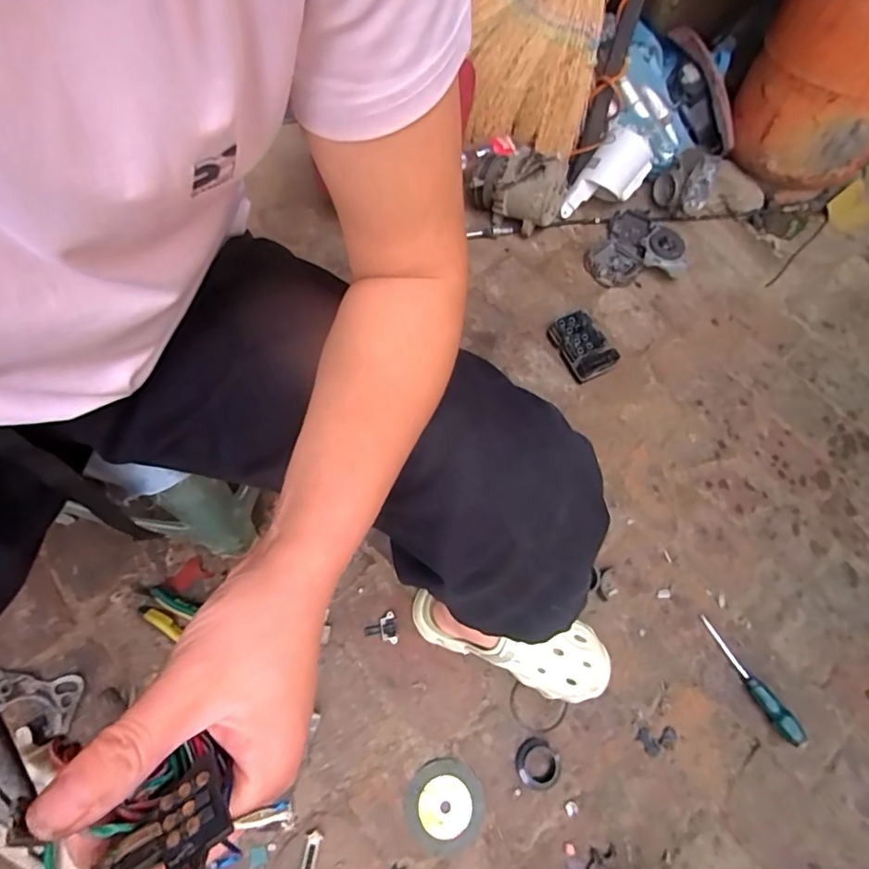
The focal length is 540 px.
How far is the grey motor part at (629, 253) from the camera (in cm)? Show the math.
Opposite edges: (584, 254), (685, 253)
Physical size across the view ≈ 20.4 cm
Size in pixels = √((685 − 584)² + (254 − 253)²) = 101 px
Depth = focal length × physical size / size in pixels = 540 × 20.4 / 101 = 109.1 cm
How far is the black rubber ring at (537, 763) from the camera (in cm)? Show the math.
Opposite edges: (537, 736), (537, 790)
Physical size across the view ≈ 6.9 cm
Size in pixels = 790 − 736 = 54 px
Depth = focal length × physical size / size in pixels = 540 × 6.9 / 54 = 69.0 cm
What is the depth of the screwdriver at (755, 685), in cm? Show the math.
Opposite edges: (699, 615), (802, 745)
Physical size across the view ≈ 23.4 cm
Size in pixels = √((802 − 699)² + (745 − 615)²) = 166 px
Depth = focal length × physical size / size in pixels = 540 × 23.4 / 166 = 76.1 cm
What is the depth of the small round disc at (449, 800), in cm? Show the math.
Opposite edges: (444, 757), (444, 855)
Physical size across the view ≈ 12.4 cm
Size in pixels = 855 − 757 = 98 px
Depth = focal length × physical size / size in pixels = 540 × 12.4 / 98 = 68.3 cm
